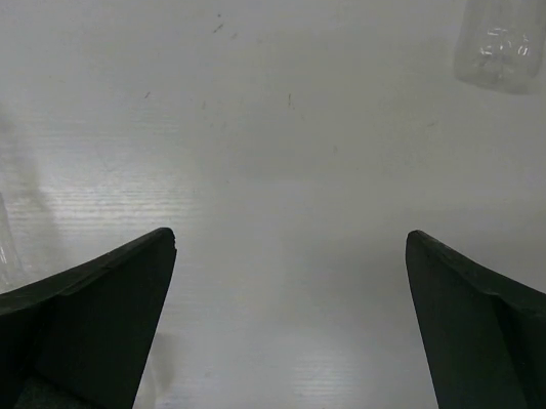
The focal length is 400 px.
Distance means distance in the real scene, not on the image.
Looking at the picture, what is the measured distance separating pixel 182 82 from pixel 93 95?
7.2 cm

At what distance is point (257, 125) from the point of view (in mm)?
331

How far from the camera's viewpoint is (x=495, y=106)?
1.094 ft

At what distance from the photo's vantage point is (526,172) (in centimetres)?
33.2

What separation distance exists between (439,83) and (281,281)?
0.216 m

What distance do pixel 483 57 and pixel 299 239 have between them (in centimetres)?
22.7

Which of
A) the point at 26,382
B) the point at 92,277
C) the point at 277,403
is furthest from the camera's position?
the point at 277,403

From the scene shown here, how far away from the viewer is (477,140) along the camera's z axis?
0.332 metres

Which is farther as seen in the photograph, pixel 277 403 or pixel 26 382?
pixel 277 403

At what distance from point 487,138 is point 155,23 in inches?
11.75

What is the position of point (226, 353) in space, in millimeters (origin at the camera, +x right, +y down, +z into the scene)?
(-36, 117, 325)

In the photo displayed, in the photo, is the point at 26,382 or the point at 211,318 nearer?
the point at 26,382

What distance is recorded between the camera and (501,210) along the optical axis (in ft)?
1.084

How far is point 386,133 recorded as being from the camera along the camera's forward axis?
33.2 centimetres

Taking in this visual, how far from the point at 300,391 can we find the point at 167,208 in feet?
0.591

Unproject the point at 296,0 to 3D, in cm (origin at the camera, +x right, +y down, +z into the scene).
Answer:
(2.0, -17.4, 33.5)

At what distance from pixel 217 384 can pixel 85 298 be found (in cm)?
25.8

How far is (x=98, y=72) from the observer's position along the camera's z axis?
0.332 meters

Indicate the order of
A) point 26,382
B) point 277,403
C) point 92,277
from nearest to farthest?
point 26,382
point 92,277
point 277,403

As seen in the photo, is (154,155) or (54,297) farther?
(154,155)

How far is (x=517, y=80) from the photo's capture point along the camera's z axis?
0.334m

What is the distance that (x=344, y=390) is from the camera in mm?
325

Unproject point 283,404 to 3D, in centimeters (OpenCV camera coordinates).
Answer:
(0.9, 15.8, 32.4)
